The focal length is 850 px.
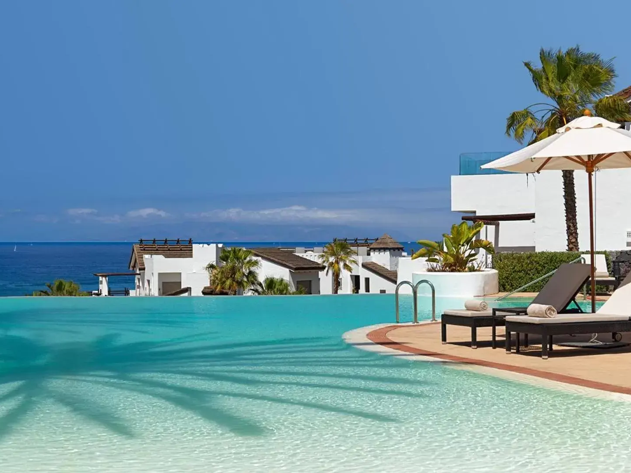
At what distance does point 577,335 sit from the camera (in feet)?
41.8

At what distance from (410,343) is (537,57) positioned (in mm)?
19955

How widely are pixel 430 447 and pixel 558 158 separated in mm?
8787

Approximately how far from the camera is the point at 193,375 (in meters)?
10.3

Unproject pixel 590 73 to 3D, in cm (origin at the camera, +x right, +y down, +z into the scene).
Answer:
(917, -543, 2844)

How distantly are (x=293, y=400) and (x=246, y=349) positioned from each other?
4.24 meters

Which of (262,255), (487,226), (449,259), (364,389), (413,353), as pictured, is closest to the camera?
(364,389)

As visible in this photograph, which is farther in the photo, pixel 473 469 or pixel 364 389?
pixel 364 389

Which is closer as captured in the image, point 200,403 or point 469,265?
point 200,403

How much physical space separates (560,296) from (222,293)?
187ft

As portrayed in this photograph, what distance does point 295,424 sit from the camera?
24.8ft

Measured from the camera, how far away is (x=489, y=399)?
28.1 feet

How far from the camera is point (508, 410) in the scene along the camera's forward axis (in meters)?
8.04

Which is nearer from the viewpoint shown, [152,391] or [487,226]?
[152,391]

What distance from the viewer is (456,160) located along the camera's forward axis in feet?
121

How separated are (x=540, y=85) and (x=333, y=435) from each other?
24.5 meters

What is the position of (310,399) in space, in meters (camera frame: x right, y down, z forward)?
(-0.05, 1.65, 8.62)

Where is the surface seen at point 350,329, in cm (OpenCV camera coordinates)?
(63, 167, 1536)

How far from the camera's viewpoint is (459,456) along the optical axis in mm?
6474

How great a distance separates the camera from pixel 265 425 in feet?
24.6

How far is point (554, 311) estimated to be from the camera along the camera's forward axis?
10.9 m

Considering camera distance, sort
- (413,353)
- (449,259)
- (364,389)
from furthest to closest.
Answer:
(449,259) → (413,353) → (364,389)

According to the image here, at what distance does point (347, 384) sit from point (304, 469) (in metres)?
3.35
